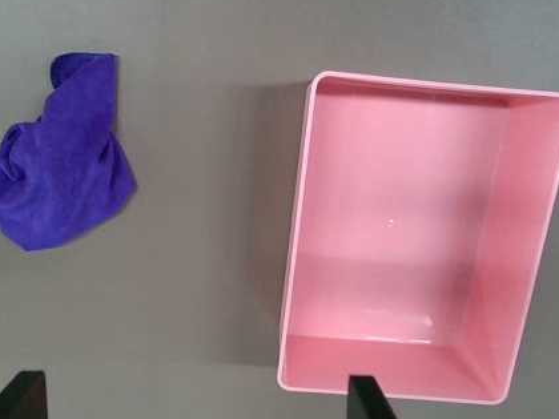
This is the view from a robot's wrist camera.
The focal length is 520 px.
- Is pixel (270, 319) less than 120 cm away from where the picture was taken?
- Yes.
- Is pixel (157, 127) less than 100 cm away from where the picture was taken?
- Yes.
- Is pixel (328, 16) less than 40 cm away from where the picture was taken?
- No.
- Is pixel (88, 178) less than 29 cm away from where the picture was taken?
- No.
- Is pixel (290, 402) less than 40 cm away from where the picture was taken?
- No.
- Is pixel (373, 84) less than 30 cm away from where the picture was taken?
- No.
